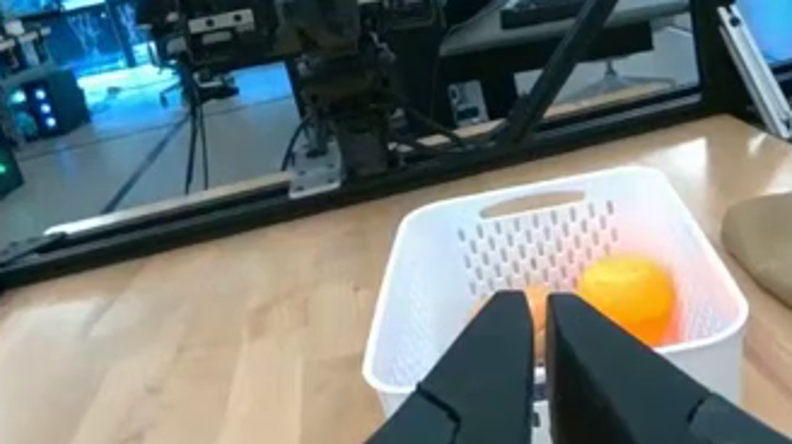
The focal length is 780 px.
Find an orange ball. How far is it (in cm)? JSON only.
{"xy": [624, 283], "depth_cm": 40.2}
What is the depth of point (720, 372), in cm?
30.3
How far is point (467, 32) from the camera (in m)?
1.21
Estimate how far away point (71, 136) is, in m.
4.73
